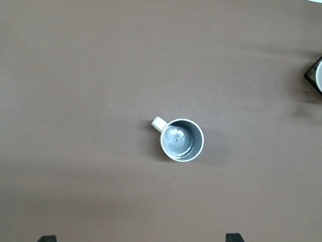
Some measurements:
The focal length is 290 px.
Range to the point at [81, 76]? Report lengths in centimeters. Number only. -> 63.9
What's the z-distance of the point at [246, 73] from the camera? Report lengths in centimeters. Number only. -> 66.0
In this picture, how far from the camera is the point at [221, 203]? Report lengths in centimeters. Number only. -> 64.0
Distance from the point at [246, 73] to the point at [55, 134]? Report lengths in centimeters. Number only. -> 45.4
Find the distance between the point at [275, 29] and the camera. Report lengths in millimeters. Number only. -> 669
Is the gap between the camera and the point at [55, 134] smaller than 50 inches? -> Yes.
